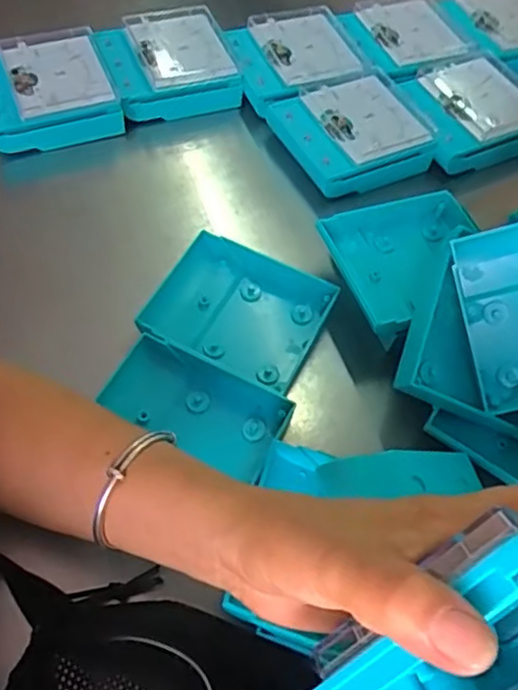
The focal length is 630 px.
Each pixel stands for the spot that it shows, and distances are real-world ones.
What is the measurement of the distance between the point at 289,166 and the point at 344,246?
12.5 cm

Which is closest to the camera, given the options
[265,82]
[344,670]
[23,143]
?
[344,670]

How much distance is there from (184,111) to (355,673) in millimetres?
500

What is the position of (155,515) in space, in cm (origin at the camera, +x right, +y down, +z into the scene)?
(-4.5, 7.4, 27.0)

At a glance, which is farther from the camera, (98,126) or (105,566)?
(98,126)

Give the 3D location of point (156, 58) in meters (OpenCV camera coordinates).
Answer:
(-0.092, -0.255, 0.563)

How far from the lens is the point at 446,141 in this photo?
21.67 inches

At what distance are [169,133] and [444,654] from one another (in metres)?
0.515

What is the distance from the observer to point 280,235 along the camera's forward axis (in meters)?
0.512

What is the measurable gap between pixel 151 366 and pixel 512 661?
268 millimetres

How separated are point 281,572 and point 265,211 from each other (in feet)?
1.142

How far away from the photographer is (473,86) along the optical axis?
59.1 cm

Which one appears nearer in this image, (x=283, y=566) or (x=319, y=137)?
(x=283, y=566)

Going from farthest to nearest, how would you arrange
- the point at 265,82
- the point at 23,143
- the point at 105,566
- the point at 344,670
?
1. the point at 265,82
2. the point at 23,143
3. the point at 105,566
4. the point at 344,670

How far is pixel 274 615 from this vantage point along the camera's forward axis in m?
0.259

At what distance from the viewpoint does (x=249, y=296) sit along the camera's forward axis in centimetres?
47.6

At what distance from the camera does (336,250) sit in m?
0.480

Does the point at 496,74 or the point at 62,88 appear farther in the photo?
the point at 496,74

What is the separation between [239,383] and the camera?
428mm

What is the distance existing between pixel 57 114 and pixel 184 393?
0.880ft

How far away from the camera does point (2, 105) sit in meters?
0.516

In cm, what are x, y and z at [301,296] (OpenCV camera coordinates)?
(3.2, -3.6, 47.6)

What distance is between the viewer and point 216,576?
0.260 meters
